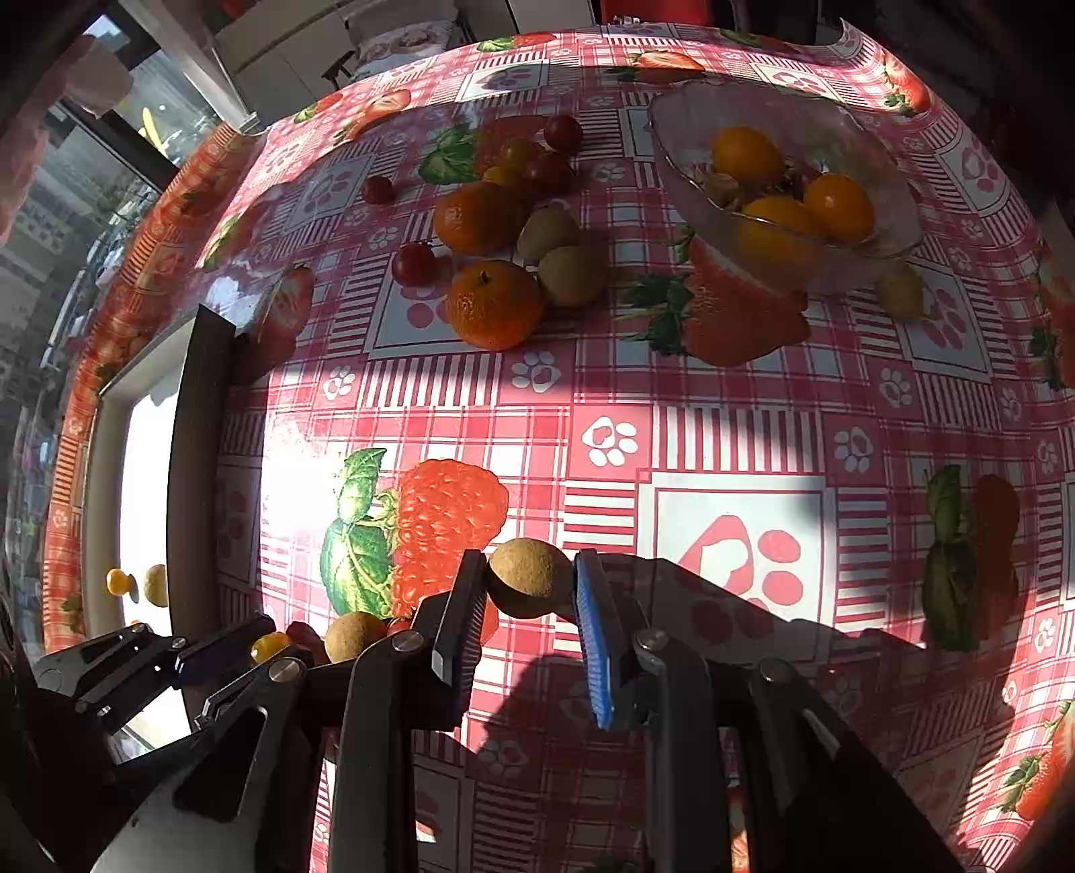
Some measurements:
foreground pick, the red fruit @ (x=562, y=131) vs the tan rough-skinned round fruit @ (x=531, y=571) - The tan rough-skinned round fruit
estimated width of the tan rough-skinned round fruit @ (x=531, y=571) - 23 millimetres
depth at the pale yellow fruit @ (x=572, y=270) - 145 millimetres
